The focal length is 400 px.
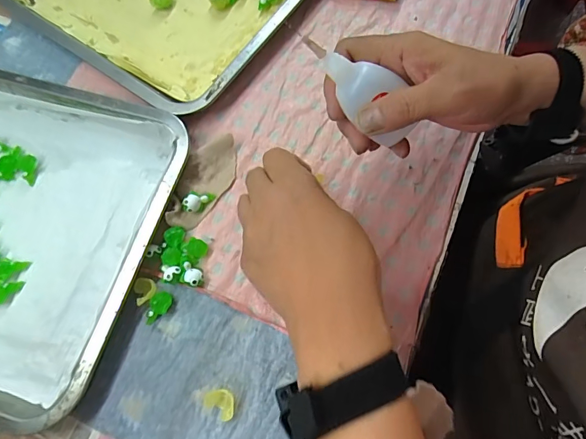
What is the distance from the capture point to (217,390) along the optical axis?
31.9 cm

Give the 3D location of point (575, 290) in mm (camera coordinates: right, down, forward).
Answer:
(184, 46, 246)

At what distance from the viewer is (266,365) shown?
325mm

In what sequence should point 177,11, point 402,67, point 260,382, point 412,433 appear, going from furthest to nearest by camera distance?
point 177,11
point 260,382
point 402,67
point 412,433

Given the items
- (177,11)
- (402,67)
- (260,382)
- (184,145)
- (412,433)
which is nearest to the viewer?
(412,433)

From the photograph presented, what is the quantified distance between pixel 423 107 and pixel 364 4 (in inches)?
8.85

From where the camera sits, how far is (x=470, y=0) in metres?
0.384

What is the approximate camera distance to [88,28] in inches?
16.66

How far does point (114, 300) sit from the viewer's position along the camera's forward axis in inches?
12.93

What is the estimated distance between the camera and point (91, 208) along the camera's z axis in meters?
0.371

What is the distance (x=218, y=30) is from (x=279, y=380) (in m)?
0.338

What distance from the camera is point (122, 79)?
385 mm

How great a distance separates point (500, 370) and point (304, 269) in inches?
8.10

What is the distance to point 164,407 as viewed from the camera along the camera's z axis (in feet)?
1.068

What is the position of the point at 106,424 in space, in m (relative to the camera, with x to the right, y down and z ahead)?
(-0.136, 0.151, 0.331)

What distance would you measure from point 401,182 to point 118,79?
0.926 ft

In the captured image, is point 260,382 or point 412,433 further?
point 260,382

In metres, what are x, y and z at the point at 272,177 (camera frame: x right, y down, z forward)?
(-0.013, -0.029, 0.274)

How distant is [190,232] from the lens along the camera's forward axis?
1.170 feet

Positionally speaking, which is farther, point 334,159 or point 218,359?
point 334,159

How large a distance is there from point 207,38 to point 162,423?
348 millimetres

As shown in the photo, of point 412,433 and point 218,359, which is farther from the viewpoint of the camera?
point 218,359

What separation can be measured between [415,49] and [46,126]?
1.136 ft
